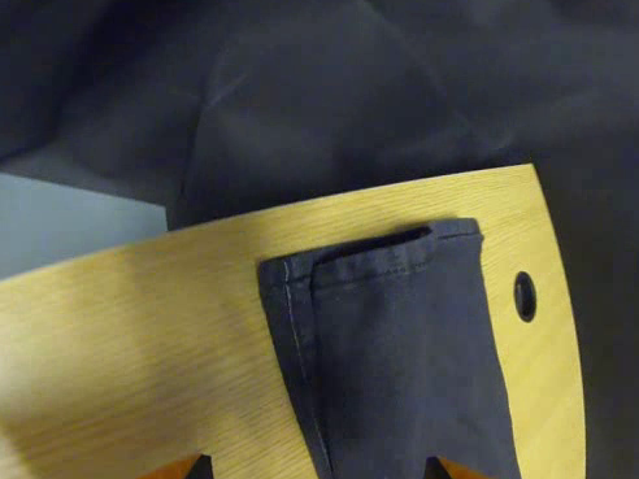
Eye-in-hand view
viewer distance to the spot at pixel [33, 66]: 38.3 cm
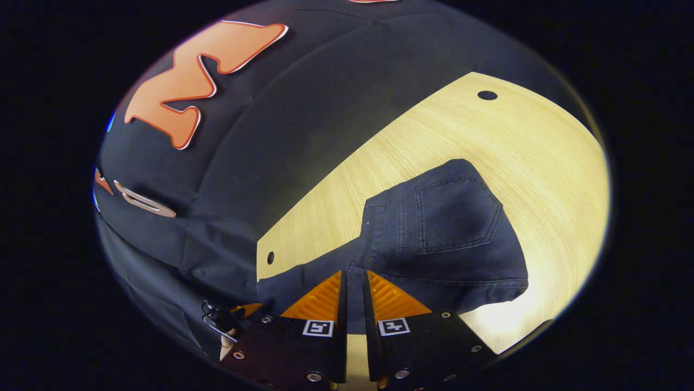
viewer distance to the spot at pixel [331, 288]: 11.0 cm
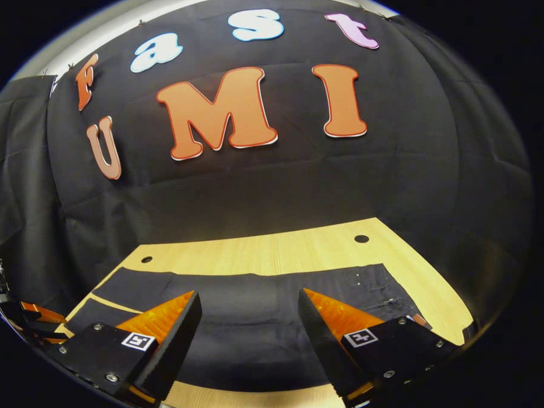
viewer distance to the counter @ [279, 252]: 65.3 cm
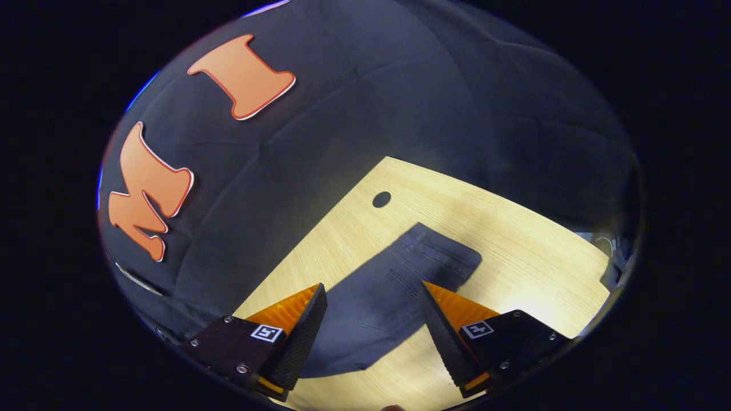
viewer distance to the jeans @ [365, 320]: 27.3 cm
